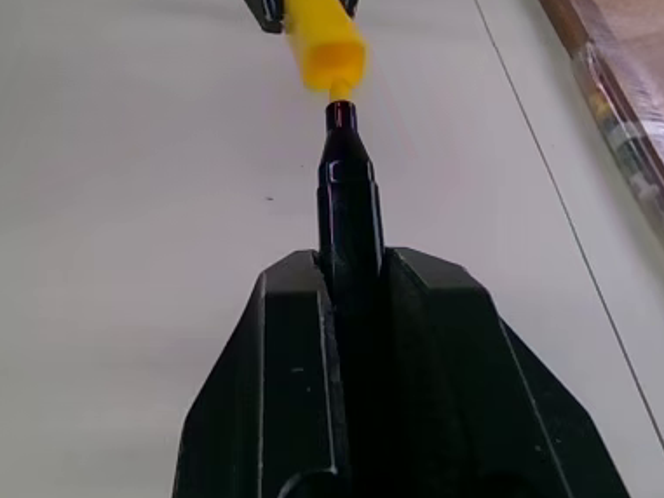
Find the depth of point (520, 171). 33.9 centimeters
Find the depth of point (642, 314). 31.5 centimeters
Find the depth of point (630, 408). 28.5 centimeters
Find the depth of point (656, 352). 30.5 centimeters
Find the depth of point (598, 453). 6.5 centimeters
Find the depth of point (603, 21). 42.0 centimeters
